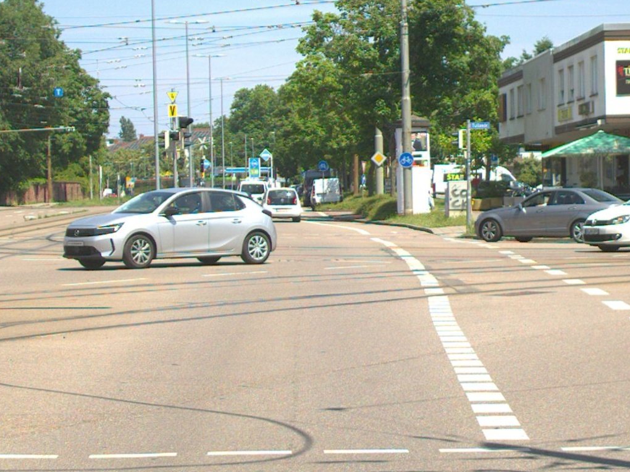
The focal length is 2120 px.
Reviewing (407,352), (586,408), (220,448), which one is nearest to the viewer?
(220,448)

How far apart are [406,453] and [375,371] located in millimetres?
4950

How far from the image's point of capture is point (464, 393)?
15.1 metres

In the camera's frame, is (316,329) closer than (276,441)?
No

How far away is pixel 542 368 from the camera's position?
1718 cm

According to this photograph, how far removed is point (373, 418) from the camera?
45.0 ft

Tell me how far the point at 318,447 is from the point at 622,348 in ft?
23.7

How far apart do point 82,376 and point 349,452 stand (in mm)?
5202

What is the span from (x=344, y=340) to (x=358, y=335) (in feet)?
2.29

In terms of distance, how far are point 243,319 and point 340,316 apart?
1117 millimetres

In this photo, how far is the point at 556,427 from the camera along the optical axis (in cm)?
1309

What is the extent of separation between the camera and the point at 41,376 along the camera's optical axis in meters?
16.8

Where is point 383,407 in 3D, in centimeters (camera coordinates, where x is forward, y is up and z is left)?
(1434, -115, -47)

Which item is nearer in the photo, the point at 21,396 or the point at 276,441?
the point at 276,441

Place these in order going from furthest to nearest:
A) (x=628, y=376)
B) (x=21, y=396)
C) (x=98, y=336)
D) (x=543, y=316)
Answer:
(x=543, y=316), (x=98, y=336), (x=628, y=376), (x=21, y=396)

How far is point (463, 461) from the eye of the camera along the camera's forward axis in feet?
38.1

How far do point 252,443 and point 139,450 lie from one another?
0.66 metres

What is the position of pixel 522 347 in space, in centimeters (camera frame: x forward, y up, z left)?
(1929, -101, -189)

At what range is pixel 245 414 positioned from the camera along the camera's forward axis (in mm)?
14055

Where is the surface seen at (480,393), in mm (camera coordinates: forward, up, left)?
(15183, -1121, -1184)

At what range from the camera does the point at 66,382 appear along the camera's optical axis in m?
16.2

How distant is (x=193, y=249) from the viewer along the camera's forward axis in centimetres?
3772
